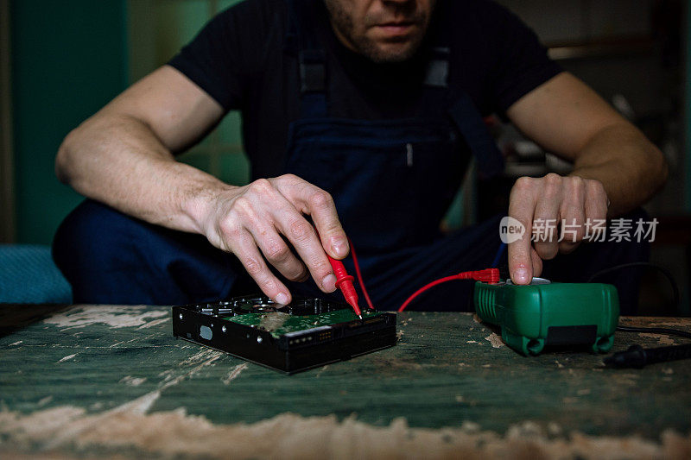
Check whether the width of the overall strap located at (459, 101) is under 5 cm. yes
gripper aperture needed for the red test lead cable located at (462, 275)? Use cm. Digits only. 0.3
